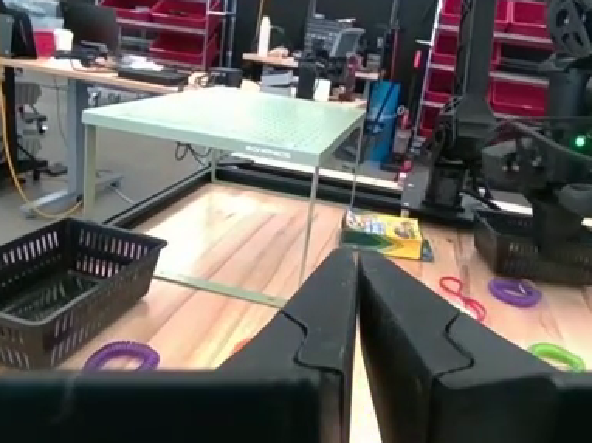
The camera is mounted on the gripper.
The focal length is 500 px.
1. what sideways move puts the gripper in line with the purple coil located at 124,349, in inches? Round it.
left: 6 in
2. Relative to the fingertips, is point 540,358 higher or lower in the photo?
lower
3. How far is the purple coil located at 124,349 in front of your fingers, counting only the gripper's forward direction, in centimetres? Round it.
22 cm
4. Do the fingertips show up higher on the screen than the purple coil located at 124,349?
yes
